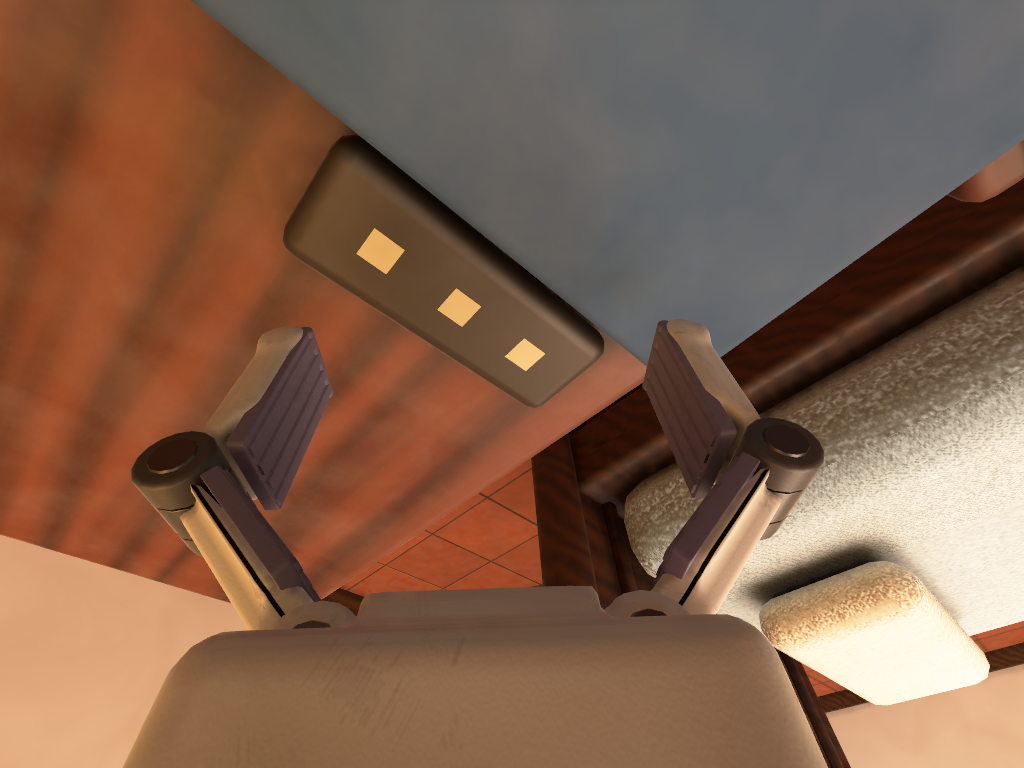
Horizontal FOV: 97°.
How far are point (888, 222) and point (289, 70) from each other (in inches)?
7.42

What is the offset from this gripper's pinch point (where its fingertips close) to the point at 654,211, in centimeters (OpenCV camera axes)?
(5.3, -4.7, 1.0)

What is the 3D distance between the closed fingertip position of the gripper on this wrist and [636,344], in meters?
0.072

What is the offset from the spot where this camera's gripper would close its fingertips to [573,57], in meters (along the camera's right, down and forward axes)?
(0.023, -0.077, -0.017)

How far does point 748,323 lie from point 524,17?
12.7cm

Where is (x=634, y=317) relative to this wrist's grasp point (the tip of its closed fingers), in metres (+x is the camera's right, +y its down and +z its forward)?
(0.053, -0.017, 0.035)

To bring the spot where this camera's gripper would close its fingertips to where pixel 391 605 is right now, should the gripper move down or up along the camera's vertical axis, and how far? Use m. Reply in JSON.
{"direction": "down", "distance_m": 0.037}

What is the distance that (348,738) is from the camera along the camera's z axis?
0.147ft

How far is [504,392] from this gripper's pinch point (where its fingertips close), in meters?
0.076

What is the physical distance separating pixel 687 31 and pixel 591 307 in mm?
82

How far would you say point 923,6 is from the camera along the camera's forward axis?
11.5 cm

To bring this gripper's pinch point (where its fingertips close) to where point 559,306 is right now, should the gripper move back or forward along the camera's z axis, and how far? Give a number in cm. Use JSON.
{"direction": "forward", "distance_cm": 4.8}

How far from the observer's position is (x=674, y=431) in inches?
4.75

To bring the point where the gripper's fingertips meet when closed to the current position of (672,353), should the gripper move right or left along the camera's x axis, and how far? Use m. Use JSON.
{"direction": "right", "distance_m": 0.049}

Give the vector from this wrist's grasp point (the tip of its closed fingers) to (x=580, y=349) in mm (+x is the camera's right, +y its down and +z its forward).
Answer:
(36, -6, 56)

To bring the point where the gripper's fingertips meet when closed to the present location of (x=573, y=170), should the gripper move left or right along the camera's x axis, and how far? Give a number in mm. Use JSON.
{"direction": "right", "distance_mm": 26}

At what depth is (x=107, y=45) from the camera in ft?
0.445

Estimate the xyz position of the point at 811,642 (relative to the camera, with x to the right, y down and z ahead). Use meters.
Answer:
(0.500, 0.431, 0.760)

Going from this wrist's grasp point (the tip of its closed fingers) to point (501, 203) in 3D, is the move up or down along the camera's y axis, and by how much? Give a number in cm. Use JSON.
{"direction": "up", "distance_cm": 4.8}

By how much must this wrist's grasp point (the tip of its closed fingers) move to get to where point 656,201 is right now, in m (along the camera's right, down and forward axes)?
(0.053, -0.049, 0.008)
